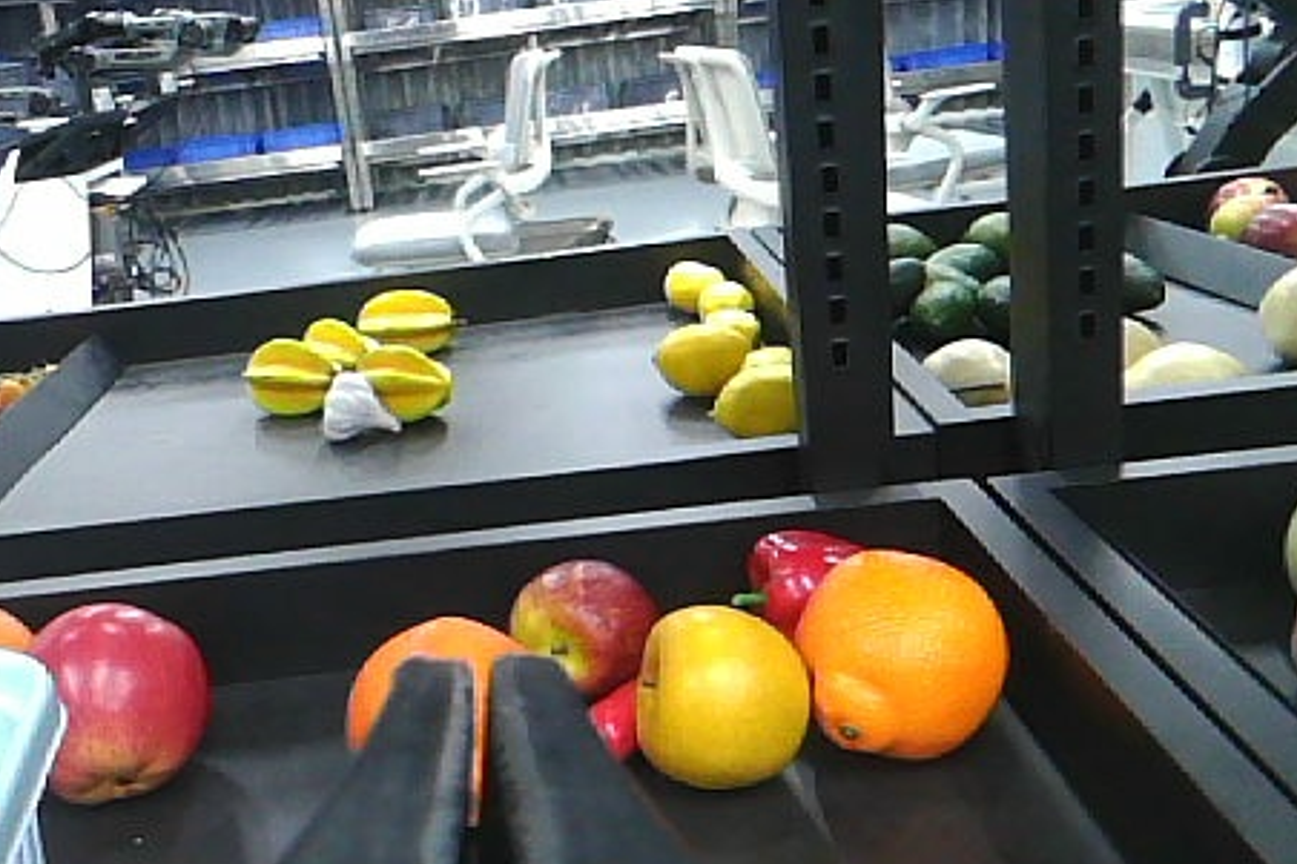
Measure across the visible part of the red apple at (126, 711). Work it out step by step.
Actual size ≈ 9.3 cm
Endpoints: (113, 604), (137, 792)
Size in the image = sqrt((137 - 113)^2 + (792 - 604)^2) = 190 px
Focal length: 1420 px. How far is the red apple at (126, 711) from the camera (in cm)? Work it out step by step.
Distance = focal length * actual size / size in the image = 1420 * 9.3 / 190 = 69.5 cm
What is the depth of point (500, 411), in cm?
128.0
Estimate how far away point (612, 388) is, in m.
1.303
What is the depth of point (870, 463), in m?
0.829
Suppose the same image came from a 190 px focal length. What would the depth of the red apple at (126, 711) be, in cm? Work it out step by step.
Distance = focal length * actual size / size in the image = 190 * 9.3 / 190 = 9.3 cm
